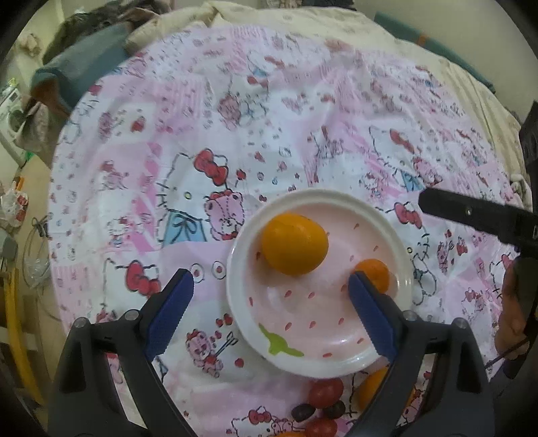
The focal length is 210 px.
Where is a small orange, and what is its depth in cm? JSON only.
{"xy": [374, 274], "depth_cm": 18.1}
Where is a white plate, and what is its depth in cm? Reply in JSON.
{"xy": [336, 356], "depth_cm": 15.5}
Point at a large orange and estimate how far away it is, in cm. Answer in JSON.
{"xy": [294, 244], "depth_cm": 17.5}
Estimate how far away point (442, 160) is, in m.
0.27
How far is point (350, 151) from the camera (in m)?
0.28
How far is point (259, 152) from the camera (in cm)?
25.3
